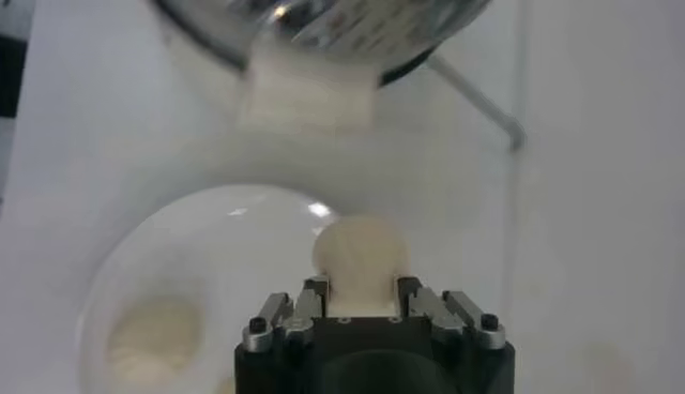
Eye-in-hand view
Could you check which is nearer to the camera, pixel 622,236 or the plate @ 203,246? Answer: the plate @ 203,246
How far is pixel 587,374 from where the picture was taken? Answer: 56 cm
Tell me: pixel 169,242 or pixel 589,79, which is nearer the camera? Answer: pixel 169,242
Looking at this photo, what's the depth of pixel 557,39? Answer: 57 cm
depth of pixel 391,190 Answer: 47 cm
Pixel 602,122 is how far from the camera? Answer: 60 cm
